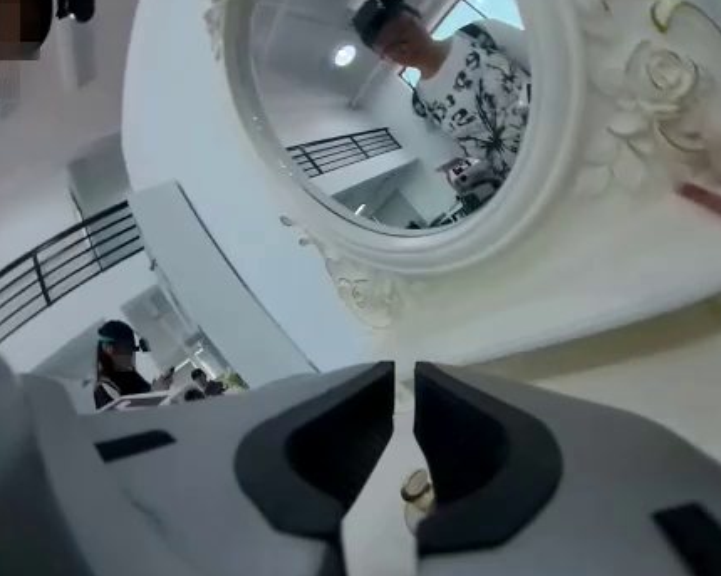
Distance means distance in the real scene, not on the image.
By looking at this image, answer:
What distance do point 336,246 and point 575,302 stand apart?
1.208 feet

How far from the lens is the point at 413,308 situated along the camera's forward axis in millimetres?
422

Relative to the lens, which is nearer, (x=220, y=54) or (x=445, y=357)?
(x=445, y=357)

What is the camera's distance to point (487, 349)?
0.236 m

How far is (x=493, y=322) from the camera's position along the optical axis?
10.35 inches

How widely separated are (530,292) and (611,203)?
127mm

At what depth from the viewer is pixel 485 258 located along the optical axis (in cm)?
27.7

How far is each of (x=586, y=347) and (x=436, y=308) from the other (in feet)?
0.683

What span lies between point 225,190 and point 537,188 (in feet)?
2.545

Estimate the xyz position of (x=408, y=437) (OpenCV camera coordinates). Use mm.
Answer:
(65, 228, 364)

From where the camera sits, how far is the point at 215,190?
72.1cm

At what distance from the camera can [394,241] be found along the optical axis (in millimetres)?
370

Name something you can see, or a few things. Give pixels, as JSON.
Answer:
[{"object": "bottle", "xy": [414, 489]}]

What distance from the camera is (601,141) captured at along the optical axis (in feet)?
0.459

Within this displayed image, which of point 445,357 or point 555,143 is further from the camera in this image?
point 445,357

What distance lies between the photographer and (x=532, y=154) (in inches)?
7.16

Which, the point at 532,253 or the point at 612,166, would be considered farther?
the point at 532,253

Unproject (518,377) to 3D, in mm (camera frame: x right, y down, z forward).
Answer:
(190, 119, 277)
